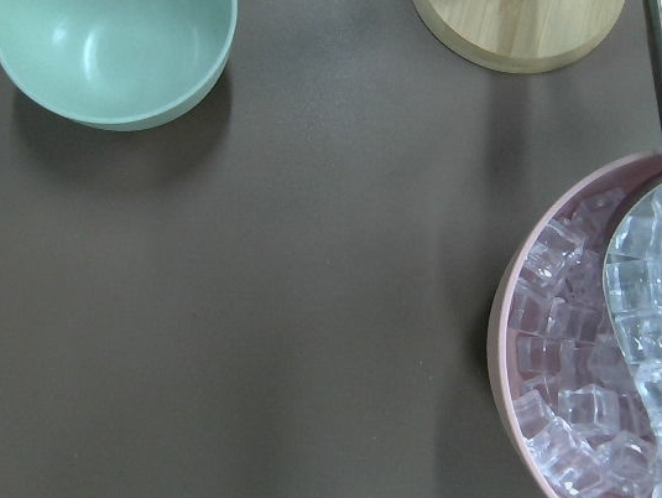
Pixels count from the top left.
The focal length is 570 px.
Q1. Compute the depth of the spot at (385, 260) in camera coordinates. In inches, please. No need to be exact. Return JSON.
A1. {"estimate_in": 14}

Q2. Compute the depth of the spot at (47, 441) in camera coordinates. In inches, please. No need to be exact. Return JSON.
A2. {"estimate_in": 13}

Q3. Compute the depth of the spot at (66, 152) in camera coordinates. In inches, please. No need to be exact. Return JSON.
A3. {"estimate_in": 14}

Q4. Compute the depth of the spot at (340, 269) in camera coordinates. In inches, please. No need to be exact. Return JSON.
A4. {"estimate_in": 14}

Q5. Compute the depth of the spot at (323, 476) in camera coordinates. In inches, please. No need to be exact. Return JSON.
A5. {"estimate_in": 13}

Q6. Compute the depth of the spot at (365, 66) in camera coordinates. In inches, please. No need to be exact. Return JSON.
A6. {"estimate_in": 15}

